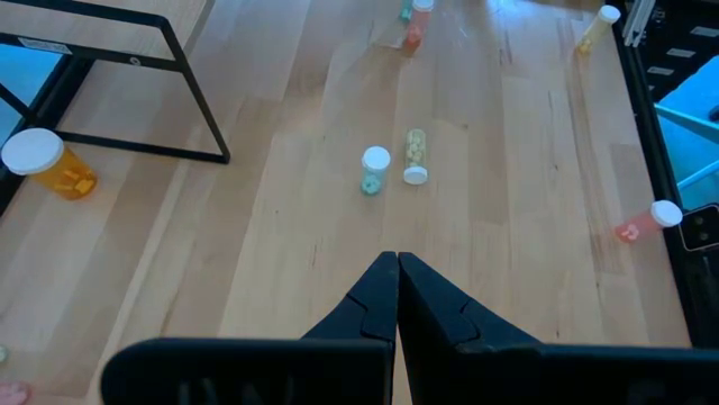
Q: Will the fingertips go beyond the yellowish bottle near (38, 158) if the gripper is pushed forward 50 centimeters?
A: Yes
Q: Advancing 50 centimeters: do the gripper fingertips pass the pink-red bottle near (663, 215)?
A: Yes
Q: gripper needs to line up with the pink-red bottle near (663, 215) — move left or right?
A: Right
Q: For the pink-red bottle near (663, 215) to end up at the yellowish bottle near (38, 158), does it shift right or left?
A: Left
